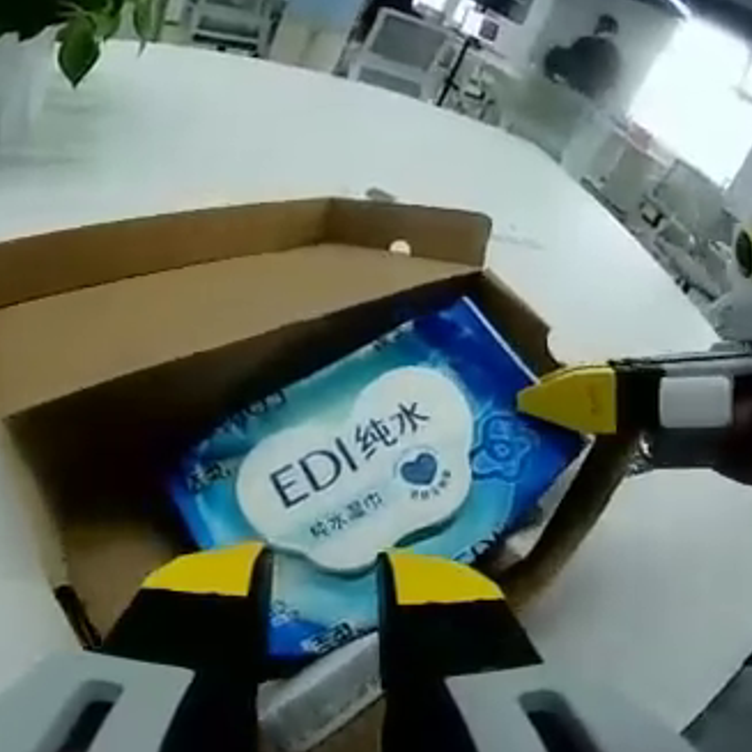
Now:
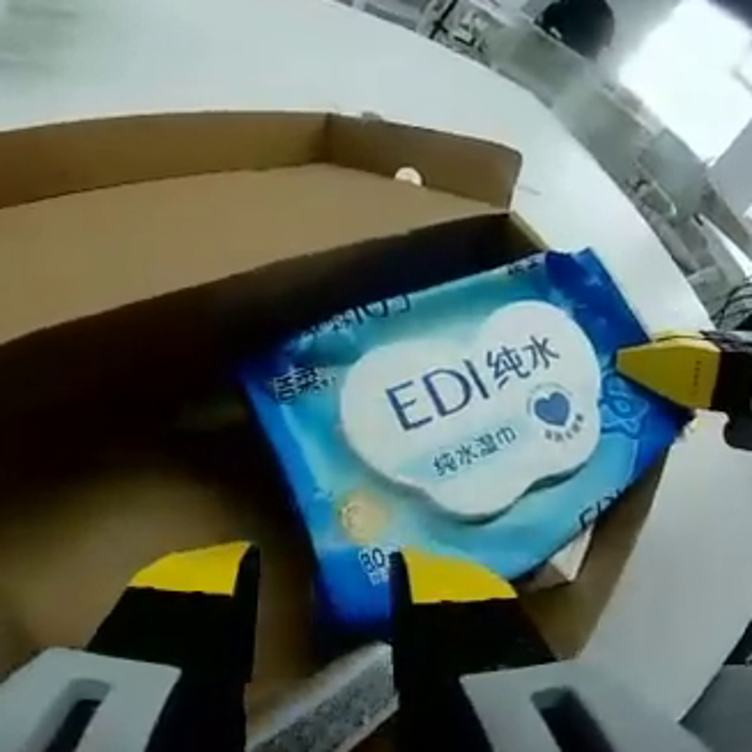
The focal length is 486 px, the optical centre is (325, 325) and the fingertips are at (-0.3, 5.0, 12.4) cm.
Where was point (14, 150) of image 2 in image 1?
[74, 245]
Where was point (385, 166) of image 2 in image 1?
[380, 241]
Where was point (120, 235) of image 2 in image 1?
[167, 313]
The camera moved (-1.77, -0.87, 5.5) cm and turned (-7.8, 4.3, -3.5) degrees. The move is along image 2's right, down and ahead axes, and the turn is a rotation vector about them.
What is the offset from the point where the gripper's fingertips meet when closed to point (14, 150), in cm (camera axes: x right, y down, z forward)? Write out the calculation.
Same point in image 1: (74, 245)
Lens distortion: too large to triangulate
Depth by eye: about 19.4 cm
Right of the camera: about -15.5 cm
Down from the camera: about -8.7 cm
From the fingertips = (right, down, depth) - fingertips = (-15.5, -8.7, 19.4) - (-0.3, 5.0, 12.4) = (-15.2, -13.7, 7.0) cm
Would closing now pinch that exact spot? no
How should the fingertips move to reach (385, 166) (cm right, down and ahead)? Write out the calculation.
Same point in image 1: (380, 241)
Lens distortion: small
Corrected for the turn = (380, 241) rotated by (7.8, -4.3, 3.5) degrees = (352, 174)
Disparity in x = 352 - 385 = -33 px
Pixels from centre = 352 - 325 = 27 px
Depth = (focal length * move right - pixels from centre * move ahead) / disparity = (486 * (-1.77) - 27 * 5.5) / (-33) = (-860.22 - 148.5) / (-33) = -1008.72 / (-33) = 30.6 cm
Right of the camera: about 3.9 cm
Down from the camera: about -10.4 cm
From the fingertips = (right, down, depth) - fingertips = (3.9, -10.4, 30.6) - (-0.3, 5.0, 12.4) = (4.2, -15.4, 18.2) cm
Would closing now pinch that exact spot? no
